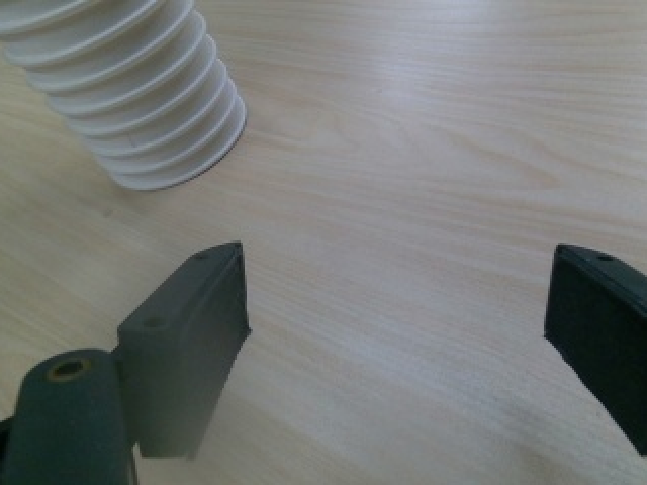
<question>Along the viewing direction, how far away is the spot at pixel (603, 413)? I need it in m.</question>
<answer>0.122m</answer>
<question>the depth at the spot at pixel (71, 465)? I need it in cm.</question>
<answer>4.9cm</answer>
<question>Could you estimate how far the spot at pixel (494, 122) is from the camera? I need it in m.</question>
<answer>0.205m</answer>
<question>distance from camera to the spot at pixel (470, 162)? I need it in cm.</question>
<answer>19.4cm</answer>
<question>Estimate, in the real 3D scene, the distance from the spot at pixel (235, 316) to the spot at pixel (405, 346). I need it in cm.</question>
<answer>7.6cm</answer>
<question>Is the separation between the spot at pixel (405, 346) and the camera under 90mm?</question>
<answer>no</answer>
